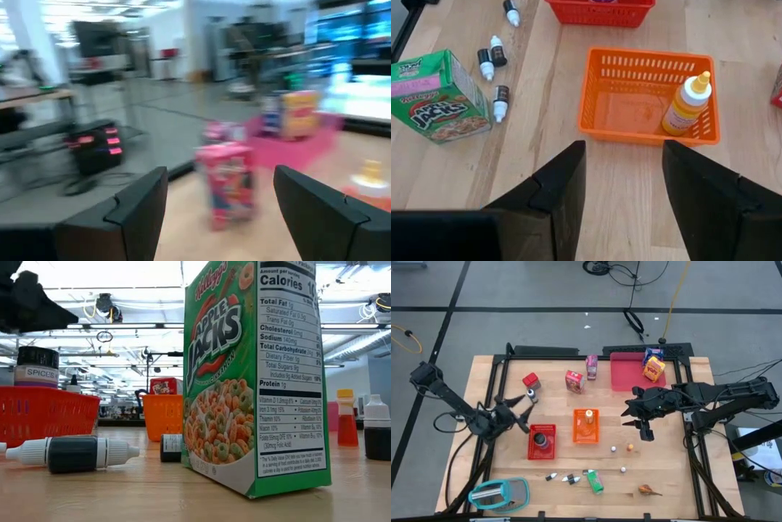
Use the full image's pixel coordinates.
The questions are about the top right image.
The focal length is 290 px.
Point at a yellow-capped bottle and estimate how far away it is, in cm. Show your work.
Position in the image: (687, 104)
Edge pixels: (674, 95), (704, 110)
Size in the image = √((704 − 674)² + (110 − 95)²) = 34 px
Real size ≈ 3.3 cm
Distance from the camera = focal length × real size ÷ size in the image = 290 × 3.3 ÷ 34 = 28.1 cm
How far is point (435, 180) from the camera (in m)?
0.34
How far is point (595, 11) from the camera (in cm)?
40.8
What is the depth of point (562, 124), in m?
0.37
